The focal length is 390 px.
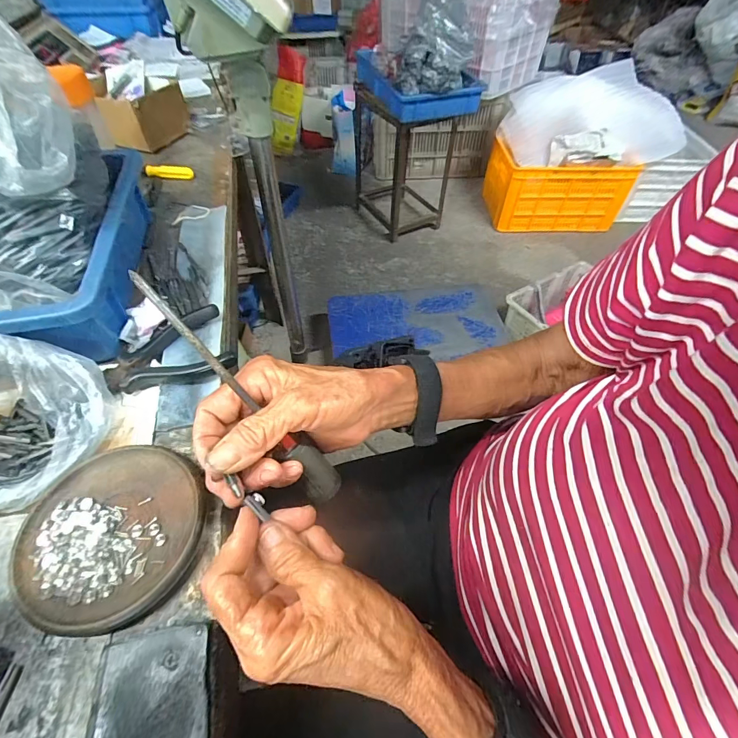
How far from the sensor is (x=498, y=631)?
0.867 feet

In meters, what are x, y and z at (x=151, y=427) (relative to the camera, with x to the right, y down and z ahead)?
(-0.176, 0.047, 0.319)

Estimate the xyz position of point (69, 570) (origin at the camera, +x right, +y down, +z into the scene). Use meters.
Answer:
(-0.185, 0.124, 0.242)

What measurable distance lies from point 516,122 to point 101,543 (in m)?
1.739

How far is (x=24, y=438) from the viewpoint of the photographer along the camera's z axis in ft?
0.977

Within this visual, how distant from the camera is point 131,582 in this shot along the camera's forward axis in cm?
24.1

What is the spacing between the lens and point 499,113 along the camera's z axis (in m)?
1.701

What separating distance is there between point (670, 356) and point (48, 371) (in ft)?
1.409

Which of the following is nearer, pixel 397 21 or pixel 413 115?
pixel 413 115

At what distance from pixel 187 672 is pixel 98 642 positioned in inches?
2.44

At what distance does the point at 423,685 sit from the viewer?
176 mm

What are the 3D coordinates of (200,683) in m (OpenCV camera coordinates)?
(-0.089, 0.166, 0.207)

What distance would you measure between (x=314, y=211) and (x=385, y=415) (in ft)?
5.215

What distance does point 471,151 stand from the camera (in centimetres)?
181.4

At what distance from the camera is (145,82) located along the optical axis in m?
0.622

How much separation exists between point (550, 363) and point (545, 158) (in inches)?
60.92

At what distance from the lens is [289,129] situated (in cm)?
198.7

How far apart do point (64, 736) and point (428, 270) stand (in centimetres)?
144.3

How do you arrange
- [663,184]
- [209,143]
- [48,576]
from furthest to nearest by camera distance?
1. [663,184]
2. [209,143]
3. [48,576]

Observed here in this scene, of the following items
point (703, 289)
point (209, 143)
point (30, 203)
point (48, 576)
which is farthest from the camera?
point (209, 143)

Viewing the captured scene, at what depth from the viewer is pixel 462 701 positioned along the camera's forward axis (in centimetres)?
18.0

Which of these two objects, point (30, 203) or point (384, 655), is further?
point (30, 203)
